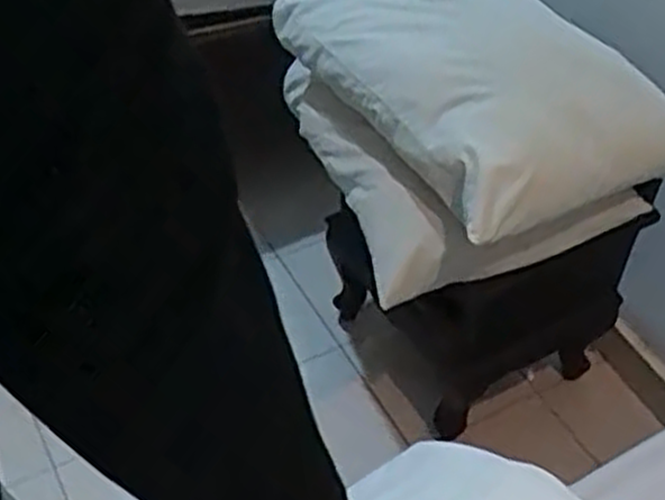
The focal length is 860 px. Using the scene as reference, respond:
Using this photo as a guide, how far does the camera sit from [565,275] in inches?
56.22

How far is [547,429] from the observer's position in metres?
1.714

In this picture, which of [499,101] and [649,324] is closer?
[499,101]

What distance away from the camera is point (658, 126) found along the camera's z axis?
119.6 cm

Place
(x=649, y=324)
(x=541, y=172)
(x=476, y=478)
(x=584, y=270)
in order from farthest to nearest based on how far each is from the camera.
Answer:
(x=649, y=324), (x=584, y=270), (x=541, y=172), (x=476, y=478)

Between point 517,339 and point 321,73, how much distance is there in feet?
1.886

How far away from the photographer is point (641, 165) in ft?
3.653

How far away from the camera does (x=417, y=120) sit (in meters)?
1.209

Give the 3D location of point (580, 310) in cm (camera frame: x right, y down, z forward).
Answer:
(44.6, 10.8, 151.5)

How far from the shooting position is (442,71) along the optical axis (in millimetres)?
1235

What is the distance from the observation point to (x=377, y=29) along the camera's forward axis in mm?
1338

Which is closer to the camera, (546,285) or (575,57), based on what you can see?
(575,57)

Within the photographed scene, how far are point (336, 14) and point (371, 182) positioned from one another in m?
0.290

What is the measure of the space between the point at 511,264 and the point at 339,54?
0.416m

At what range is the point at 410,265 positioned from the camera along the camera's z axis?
124.4 centimetres

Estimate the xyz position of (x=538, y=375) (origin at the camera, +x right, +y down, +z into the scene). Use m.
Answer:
(0.420, 0.255, 1.712)

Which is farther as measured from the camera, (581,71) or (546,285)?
(546,285)

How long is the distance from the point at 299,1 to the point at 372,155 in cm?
32.7

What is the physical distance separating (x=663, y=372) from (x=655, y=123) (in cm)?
70.7

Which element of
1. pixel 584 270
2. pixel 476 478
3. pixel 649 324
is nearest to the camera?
pixel 476 478

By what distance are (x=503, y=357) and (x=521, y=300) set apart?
0.148 metres

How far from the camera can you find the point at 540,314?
149.6 cm

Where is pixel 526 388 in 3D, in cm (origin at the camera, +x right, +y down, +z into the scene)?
(40.4, 28.7, 175.1)
